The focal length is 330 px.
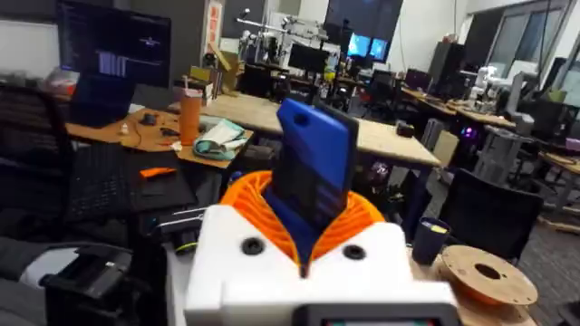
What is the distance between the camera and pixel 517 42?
514.5 centimetres

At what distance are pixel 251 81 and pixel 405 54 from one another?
367.6 centimetres

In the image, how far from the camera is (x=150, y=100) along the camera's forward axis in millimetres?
2168

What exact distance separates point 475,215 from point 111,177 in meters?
1.70

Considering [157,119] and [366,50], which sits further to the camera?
[366,50]

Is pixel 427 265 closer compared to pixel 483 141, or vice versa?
pixel 427 265

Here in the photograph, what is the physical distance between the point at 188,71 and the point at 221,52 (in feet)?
1.40

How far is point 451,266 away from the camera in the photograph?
0.78 m

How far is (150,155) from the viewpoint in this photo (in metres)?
1.08

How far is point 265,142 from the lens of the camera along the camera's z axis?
10.945 ft

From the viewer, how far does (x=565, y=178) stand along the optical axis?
12.194 feet

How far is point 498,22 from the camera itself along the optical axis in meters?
5.47

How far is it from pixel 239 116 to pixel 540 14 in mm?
5055

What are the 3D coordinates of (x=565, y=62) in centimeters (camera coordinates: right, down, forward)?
(367.1, -129.1, 447.0)

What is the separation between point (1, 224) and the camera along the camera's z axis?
196.6 centimetres

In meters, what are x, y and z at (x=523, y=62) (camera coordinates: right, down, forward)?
(3.439, -1.448, 4.964)

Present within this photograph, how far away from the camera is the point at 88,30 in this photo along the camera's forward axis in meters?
1.83

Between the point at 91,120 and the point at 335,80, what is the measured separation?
10.265 ft

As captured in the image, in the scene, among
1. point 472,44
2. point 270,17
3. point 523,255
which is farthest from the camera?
point 472,44

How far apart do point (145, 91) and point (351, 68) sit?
14.125 feet

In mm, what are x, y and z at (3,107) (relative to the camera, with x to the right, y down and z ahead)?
(-1231, -217, 1402)

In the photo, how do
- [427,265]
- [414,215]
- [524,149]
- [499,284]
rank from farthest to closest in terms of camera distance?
[524,149]
[414,215]
[427,265]
[499,284]
